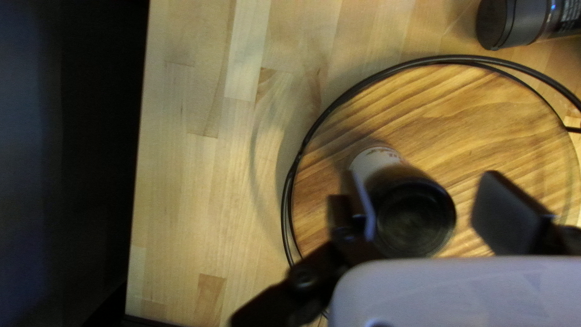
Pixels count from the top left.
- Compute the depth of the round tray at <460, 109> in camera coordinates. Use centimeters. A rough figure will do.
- 24 centimeters from the camera.
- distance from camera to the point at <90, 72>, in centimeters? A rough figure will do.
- The point at <90, 72> sits about 42 centimeters away.
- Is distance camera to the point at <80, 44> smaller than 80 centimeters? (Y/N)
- Y
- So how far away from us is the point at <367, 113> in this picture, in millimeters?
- 245 millimeters from the camera.
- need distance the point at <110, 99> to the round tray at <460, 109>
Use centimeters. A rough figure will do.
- The distance is about 45 centimeters.
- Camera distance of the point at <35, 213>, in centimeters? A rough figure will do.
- Looks like 37 centimeters.
